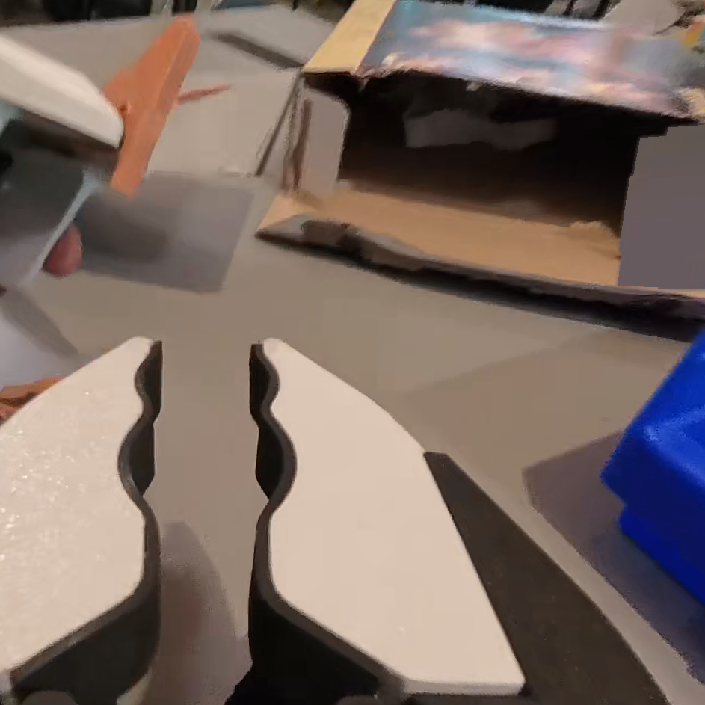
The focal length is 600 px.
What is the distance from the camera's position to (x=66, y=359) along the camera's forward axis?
0.249 metres

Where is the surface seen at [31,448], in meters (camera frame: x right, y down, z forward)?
(-0.049, 0.015, 0.083)

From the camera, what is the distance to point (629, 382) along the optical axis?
0.326 meters

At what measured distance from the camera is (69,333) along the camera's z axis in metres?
0.263

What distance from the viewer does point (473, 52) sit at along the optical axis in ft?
1.471

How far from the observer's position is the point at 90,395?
9.8cm

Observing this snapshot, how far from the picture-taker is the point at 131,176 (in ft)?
0.512

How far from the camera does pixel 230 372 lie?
26.8cm

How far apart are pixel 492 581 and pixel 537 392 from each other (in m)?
0.234

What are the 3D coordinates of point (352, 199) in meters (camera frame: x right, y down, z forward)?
(-0.006, -0.102, 0.426)

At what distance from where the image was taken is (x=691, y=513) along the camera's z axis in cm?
20.5

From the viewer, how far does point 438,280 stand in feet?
1.198

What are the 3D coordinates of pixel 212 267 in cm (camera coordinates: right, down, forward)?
(-8.1, -4.7, 33.2)
